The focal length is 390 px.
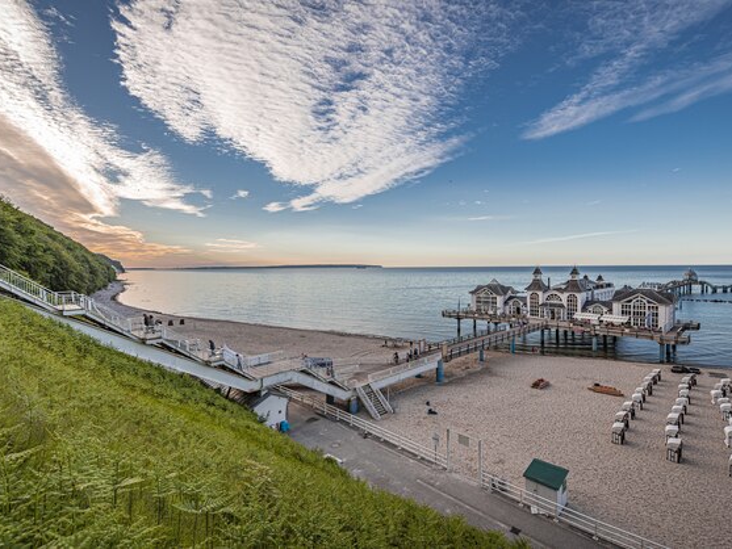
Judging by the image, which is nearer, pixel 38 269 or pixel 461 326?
pixel 38 269

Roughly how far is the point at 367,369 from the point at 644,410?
67.2ft

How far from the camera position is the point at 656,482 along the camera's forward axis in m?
15.8

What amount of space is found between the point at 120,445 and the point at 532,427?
831 inches

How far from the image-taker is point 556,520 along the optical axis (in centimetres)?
1238

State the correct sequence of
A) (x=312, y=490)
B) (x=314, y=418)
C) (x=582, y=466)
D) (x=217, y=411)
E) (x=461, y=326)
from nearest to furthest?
(x=312, y=490) < (x=217, y=411) < (x=582, y=466) < (x=314, y=418) < (x=461, y=326)

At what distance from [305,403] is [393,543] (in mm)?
17334

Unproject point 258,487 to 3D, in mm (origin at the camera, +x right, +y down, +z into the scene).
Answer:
(-1688, 3371, 6101)

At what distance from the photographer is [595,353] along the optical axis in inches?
1795

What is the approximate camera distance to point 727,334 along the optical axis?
51.1 m

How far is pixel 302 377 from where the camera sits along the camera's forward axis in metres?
21.5

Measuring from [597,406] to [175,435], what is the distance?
2584cm

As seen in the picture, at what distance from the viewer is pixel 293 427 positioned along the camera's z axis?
1970 cm

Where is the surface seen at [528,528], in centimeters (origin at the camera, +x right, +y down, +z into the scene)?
(506, 789, 1181)

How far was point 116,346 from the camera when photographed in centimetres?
1732

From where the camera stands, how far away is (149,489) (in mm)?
5066

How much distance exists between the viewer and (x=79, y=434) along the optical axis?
4.84 metres

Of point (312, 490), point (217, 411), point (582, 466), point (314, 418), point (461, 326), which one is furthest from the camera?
point (461, 326)

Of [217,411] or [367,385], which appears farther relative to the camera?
[367,385]

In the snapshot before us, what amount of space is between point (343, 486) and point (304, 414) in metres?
13.8

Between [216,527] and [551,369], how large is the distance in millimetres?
36265

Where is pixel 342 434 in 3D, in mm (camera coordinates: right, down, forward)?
(-1135, 7843, 18877)
